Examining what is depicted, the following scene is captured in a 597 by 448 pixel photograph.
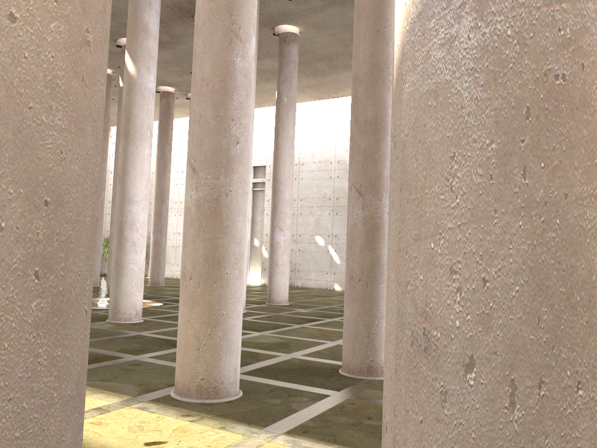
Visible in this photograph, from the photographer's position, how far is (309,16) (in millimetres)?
18792

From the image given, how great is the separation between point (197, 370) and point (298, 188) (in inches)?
980

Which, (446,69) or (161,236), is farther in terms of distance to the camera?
(161,236)

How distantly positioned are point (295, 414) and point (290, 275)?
2474 centimetres

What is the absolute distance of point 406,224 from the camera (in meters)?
1.76

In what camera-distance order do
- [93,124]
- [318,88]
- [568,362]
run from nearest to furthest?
[568,362], [93,124], [318,88]

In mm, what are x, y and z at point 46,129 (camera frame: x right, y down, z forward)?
(-906, -338, 1857)

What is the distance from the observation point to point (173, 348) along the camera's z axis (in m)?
9.43

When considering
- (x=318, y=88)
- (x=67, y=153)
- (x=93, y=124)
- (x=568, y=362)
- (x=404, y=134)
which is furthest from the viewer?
(x=318, y=88)

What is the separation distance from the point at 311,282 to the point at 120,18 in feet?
55.1

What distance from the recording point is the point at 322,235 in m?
29.6

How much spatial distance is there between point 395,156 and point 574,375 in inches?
35.2

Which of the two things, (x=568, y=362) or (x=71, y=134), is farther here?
(x=71, y=134)

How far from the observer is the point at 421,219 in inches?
66.5

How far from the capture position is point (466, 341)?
60.9 inches

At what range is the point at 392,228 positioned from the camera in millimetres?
1861

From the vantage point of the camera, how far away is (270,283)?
1911 cm

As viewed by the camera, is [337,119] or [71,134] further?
[337,119]

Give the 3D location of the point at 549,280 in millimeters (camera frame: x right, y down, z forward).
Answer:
(726, 163, 1496)

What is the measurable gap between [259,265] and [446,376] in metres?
30.5

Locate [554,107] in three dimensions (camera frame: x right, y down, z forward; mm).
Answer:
(756, -346, 1530)

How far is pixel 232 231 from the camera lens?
6.32 m

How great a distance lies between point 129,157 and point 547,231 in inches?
489
